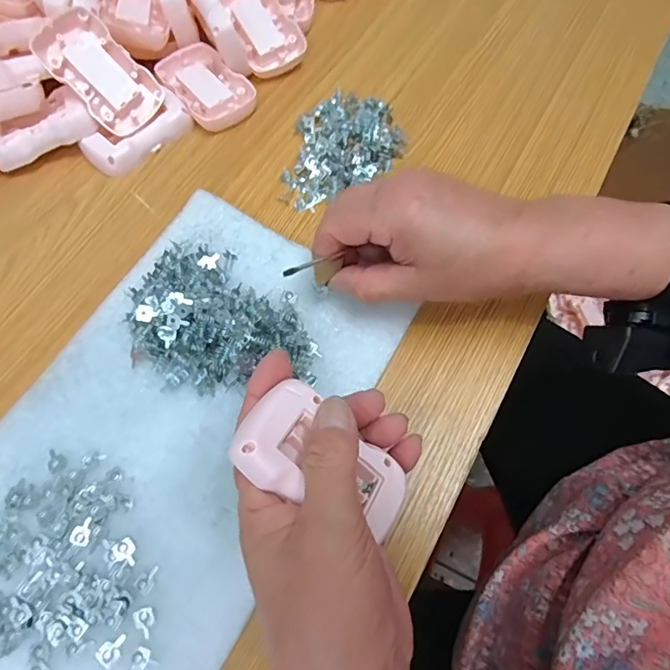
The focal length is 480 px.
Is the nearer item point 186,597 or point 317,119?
point 186,597

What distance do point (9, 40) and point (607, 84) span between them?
49.5cm

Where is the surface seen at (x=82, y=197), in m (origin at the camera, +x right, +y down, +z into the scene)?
(-0.196, -0.107, 0.371)

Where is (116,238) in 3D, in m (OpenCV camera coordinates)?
(-0.162, -0.071, 0.354)

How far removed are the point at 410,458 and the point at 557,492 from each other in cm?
19.6

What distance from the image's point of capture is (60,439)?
0.283 metres

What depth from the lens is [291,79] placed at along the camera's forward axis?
0.425 m

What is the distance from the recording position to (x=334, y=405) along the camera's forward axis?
222mm

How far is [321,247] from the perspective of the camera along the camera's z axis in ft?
0.926

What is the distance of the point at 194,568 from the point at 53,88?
37.6cm

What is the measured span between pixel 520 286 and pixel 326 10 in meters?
0.373

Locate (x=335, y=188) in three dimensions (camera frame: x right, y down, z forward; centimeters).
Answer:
(0.0, -11.3, 36.5)

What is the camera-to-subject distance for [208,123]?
0.391 metres

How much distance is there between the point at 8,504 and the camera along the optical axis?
0.270 m

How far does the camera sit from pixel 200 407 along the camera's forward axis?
0.291 metres

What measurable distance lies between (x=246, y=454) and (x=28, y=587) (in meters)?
0.154

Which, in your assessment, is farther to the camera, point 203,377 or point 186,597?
point 203,377

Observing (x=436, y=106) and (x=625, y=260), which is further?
(x=436, y=106)

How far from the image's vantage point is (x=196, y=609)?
247 millimetres

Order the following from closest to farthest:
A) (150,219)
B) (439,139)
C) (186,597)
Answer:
(186,597) < (150,219) < (439,139)

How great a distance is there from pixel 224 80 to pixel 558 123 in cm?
28.8

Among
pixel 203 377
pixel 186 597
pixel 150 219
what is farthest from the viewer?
pixel 150 219

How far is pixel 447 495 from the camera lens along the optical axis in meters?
0.277
